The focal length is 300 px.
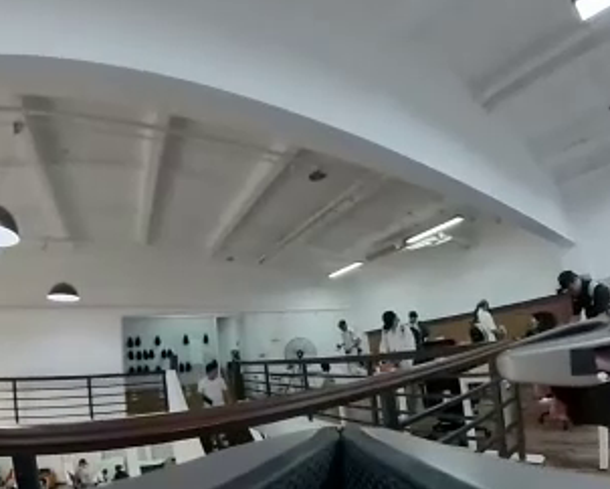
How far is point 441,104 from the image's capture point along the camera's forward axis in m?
2.351

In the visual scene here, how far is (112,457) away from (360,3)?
8.715m

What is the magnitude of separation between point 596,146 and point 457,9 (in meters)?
3.410

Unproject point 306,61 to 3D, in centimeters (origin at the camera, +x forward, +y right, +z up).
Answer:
(157.9, -1.2, 100.6)

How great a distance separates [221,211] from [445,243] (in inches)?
170.92

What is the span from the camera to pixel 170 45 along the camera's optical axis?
1151mm

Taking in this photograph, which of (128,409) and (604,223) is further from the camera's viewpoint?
(128,409)

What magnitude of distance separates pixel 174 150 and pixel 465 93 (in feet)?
11.513

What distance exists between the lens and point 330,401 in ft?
3.253

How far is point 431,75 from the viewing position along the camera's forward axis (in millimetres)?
2462

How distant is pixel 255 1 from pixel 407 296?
5.664m

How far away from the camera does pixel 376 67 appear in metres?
1.977

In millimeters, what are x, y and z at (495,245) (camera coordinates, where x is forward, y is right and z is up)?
(5012, 3515, 45)

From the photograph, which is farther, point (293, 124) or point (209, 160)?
point (209, 160)

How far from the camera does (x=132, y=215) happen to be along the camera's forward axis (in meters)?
5.094

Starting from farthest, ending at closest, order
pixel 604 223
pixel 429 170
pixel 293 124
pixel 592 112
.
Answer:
1. pixel 604 223
2. pixel 592 112
3. pixel 429 170
4. pixel 293 124

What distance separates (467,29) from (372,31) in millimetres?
988

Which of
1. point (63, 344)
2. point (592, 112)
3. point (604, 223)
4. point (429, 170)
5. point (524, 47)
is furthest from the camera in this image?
point (63, 344)

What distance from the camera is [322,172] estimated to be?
10.400 ft

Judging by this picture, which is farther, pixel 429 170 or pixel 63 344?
pixel 63 344

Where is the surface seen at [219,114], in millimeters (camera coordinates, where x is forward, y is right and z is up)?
(1295, -378, 570)

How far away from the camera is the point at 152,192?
4467mm

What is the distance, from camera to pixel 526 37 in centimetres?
225.0
